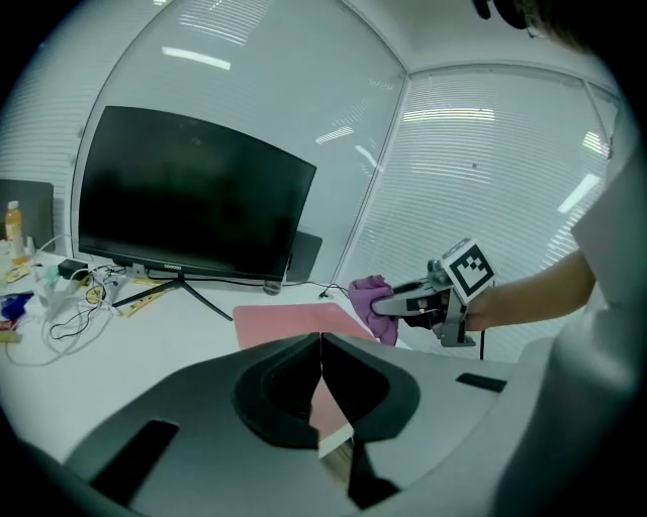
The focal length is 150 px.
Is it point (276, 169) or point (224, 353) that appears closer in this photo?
point (224, 353)

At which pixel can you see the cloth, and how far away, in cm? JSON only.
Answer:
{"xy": [367, 302], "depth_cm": 24.8}

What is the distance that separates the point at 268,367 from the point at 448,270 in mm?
220

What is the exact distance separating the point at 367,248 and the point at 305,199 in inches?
20.24

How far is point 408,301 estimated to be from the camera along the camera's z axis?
0.661ft

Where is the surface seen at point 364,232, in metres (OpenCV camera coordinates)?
(0.251, -0.150, 0.852)

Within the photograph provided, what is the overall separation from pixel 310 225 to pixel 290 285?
0.980 ft

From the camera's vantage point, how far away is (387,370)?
2.15 inches

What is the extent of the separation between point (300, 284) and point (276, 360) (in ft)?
2.291

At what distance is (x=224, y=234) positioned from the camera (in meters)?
0.342

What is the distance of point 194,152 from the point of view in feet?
0.784

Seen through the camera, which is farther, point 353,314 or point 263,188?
point 353,314

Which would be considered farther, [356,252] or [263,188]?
[356,252]

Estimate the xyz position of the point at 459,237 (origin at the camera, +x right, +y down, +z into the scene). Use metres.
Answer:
(0.550, -0.083, 0.479)

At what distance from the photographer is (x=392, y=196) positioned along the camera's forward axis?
2.408 feet

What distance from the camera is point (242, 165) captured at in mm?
306

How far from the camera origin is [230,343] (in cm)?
29.7

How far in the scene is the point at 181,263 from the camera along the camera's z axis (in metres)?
0.301
